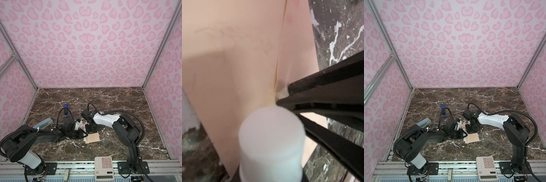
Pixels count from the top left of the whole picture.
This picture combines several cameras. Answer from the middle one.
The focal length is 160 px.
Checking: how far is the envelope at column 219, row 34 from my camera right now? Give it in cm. 7.7
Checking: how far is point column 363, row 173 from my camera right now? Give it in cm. 8.6
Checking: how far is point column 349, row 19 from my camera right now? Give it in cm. 20.0
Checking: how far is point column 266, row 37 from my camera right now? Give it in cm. 9.8
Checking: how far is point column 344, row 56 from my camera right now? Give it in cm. 20.5
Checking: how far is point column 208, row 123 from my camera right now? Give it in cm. 8.1
